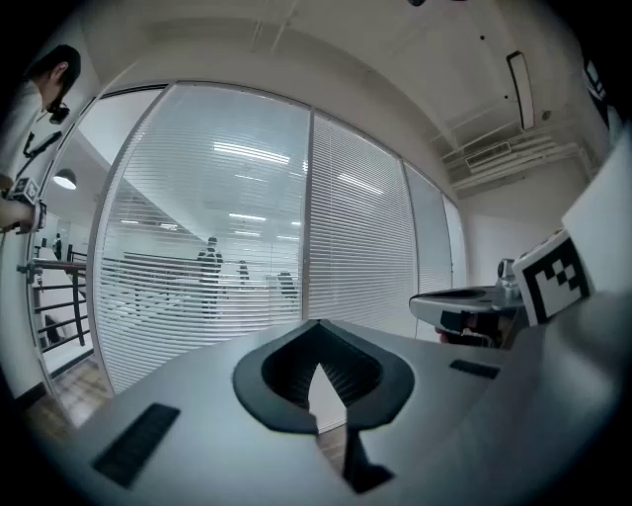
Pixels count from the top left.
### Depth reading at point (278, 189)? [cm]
67.2

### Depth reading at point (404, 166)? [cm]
121.2

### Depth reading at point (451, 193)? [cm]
169.6

